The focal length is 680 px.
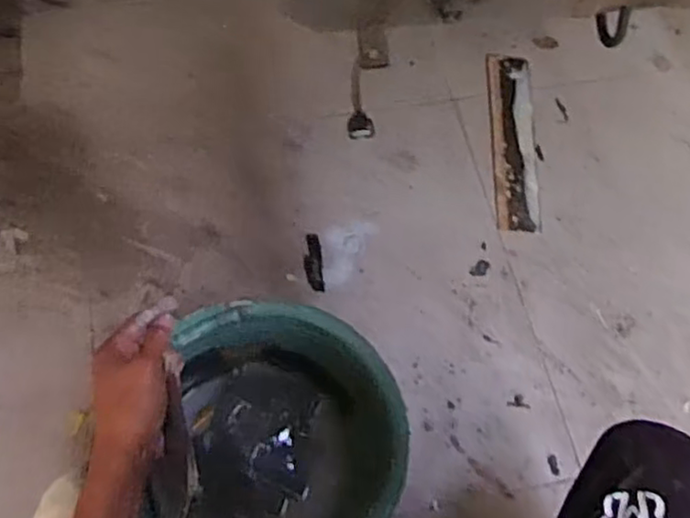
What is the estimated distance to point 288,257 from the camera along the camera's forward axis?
97.1cm

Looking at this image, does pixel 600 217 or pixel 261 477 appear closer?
pixel 261 477

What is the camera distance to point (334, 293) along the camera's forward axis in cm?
95.5

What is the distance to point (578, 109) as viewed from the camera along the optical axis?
43.85 inches

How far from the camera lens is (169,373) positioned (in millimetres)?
533

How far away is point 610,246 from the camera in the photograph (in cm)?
101.6

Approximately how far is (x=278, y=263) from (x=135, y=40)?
39.9cm

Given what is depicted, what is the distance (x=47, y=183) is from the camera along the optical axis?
98.1cm

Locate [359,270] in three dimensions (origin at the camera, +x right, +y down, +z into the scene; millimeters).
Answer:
(20, 16, 975)

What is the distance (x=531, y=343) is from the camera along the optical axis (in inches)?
37.54

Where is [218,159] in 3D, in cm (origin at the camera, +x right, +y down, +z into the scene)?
(-19.2, -15.2, 102.0)

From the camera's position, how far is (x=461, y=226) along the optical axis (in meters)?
1.017

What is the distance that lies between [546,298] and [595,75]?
41.4 cm

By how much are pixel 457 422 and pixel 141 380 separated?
0.492 m

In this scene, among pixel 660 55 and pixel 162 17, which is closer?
pixel 162 17

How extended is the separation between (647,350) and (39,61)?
0.962m

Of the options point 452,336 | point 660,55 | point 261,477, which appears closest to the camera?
point 261,477

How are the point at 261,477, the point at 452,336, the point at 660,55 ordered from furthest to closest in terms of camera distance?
the point at 660,55, the point at 452,336, the point at 261,477

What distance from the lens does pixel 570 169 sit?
1.062 meters

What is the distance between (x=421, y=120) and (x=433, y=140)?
0.041 meters

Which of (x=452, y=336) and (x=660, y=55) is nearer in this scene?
(x=452, y=336)

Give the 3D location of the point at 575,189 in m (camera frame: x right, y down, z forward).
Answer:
(0.348, -0.106, 1.047)

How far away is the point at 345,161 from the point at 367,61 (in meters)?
0.362
